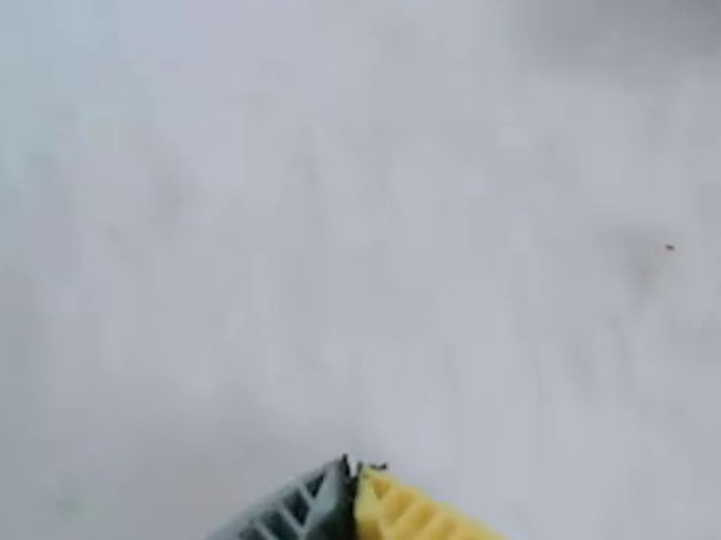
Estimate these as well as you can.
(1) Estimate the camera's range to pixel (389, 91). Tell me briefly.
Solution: Roughly 20.0 centimeters.
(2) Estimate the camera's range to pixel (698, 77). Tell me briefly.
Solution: Roughly 19.0 centimeters.
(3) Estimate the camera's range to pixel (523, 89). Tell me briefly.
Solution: Roughly 19.6 centimeters.
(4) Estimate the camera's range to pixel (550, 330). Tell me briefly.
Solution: Roughly 17.4 centimeters.
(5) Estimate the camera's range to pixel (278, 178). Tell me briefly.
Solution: Roughly 19.6 centimeters.
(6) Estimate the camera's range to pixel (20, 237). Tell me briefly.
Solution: Roughly 20.0 centimeters.
